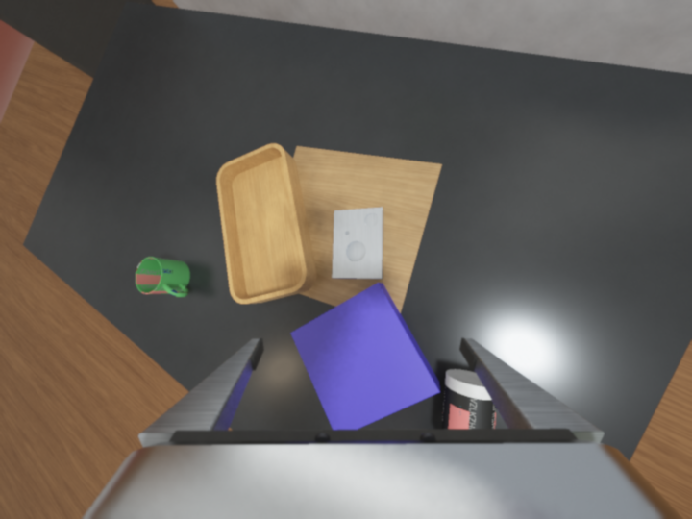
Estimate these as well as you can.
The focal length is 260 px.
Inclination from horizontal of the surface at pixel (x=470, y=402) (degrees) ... 6
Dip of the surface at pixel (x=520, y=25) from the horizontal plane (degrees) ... 90
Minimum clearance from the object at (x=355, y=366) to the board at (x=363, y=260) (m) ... 0.007
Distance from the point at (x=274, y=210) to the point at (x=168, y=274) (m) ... 0.255
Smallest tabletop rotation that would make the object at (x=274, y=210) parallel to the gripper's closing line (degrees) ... 78
